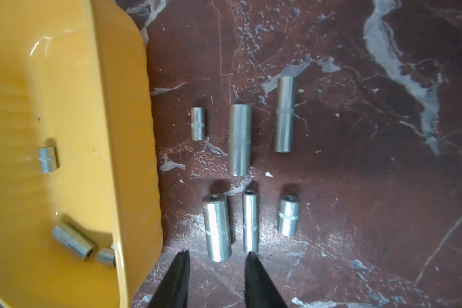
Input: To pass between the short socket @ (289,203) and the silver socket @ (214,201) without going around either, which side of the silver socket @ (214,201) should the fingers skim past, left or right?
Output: right
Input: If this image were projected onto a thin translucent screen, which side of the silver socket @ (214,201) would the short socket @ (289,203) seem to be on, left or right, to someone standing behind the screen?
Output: left
